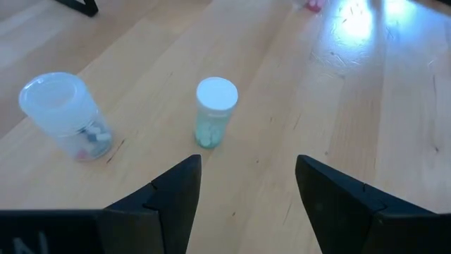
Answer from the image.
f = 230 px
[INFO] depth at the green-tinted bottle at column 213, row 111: 0.139 m
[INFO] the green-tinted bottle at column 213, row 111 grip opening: 0.022 m
